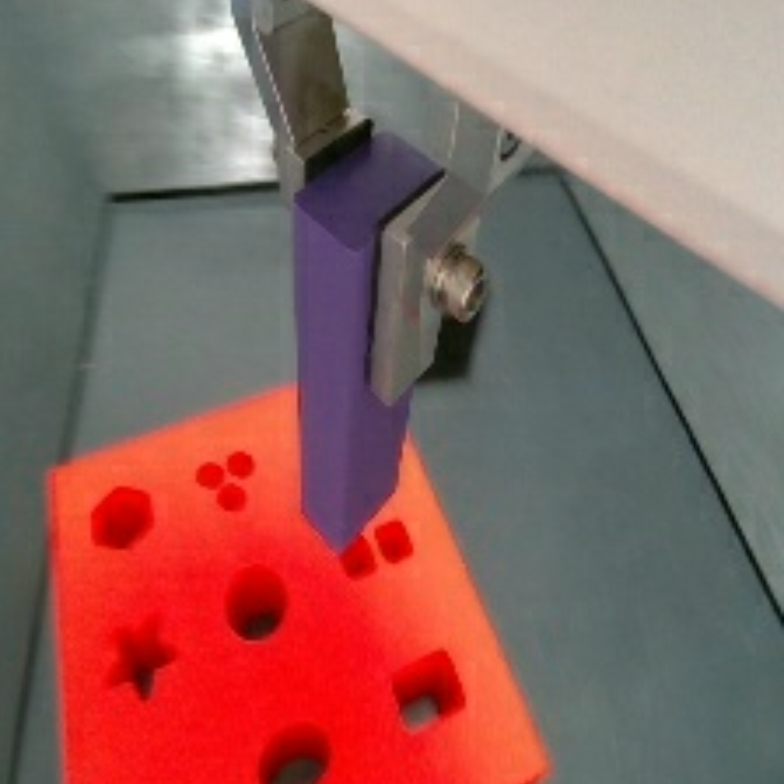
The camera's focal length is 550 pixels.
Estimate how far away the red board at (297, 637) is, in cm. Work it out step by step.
True size ≈ 23.7 cm
Edge pixels: (62, 650), (492, 627)
Size in the image = √((492 − 62)² + (650 − 627)²) = 431 px
Depth = focal length × true size ÷ size in the image = 550 × 23.7 ÷ 431 = 30.2 cm
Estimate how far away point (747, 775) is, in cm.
32.1
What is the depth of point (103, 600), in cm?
31.0
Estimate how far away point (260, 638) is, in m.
0.341
